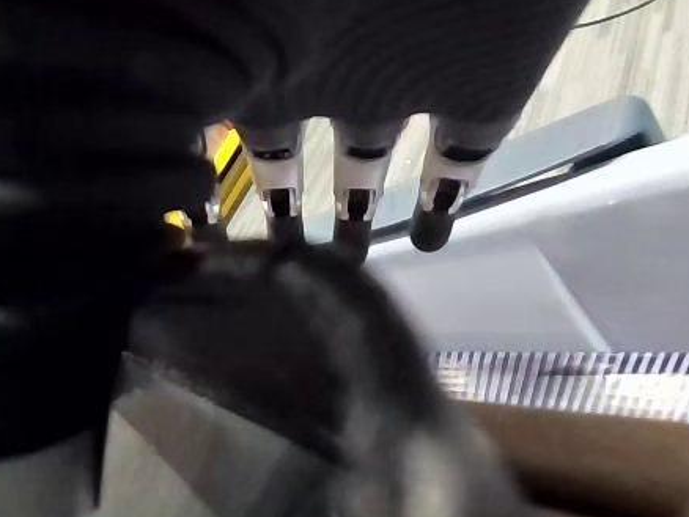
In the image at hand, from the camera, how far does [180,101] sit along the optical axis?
0.062 m

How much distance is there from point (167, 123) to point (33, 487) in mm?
53

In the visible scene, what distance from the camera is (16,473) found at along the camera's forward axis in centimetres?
6.0

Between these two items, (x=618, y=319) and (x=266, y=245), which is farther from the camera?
(x=618, y=319)

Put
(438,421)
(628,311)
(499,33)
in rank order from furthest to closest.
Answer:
(628,311)
(438,421)
(499,33)

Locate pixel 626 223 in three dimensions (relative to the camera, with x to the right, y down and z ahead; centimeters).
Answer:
(10.3, -1.1, 20.1)

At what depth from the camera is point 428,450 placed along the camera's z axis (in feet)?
0.342

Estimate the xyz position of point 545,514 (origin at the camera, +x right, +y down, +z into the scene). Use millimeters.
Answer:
(39, 50, 96)

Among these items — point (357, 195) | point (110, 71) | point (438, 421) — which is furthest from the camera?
point (357, 195)

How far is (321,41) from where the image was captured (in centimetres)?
7.7

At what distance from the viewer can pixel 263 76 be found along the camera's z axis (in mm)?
73

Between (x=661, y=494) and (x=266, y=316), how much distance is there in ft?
0.273

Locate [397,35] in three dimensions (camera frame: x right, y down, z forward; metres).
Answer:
(0.007, -0.032, 0.080)

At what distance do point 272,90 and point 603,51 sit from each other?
1.132 metres

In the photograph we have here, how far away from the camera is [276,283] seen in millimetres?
112

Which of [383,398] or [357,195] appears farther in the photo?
[357,195]

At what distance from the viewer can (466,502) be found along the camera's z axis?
9.7cm

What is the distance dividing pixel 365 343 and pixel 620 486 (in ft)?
0.185

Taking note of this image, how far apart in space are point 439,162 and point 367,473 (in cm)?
8.0

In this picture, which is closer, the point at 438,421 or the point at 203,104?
the point at 203,104

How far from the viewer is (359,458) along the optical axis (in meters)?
0.110

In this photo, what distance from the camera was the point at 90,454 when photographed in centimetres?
6.7
